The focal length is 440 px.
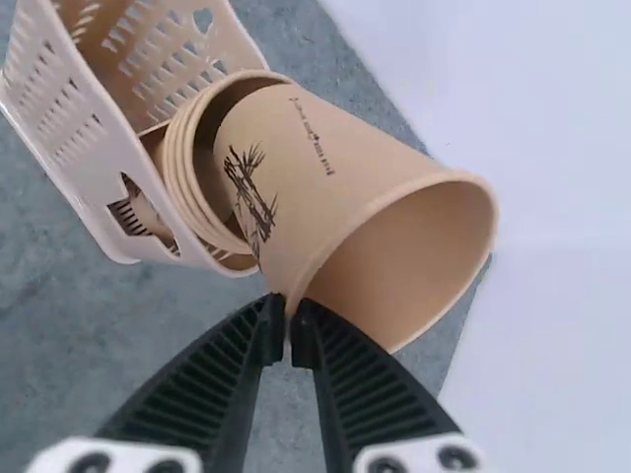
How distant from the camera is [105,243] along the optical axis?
301 mm

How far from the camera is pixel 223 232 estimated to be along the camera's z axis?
0.593ft

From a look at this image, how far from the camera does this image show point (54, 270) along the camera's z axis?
0.943ft

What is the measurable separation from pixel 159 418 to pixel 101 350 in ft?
0.841

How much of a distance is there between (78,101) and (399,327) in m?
0.162

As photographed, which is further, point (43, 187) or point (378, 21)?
point (378, 21)

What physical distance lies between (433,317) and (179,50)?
0.199 metres

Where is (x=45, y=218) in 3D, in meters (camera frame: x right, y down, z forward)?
(-0.179, -0.012, 0.285)

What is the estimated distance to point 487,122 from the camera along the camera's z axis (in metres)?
0.488

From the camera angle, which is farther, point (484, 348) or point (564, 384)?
point (484, 348)

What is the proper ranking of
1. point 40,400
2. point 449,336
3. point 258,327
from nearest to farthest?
1. point 258,327
2. point 40,400
3. point 449,336

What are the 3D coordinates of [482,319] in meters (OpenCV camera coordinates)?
(0.218, 0.116, 0.621)

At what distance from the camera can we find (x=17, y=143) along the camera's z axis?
0.276 m

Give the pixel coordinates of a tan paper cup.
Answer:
(345,207)

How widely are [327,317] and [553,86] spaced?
1.335 ft

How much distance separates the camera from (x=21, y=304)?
27.5cm

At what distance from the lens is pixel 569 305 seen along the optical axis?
0.559 metres

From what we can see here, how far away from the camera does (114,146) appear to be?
0.619ft
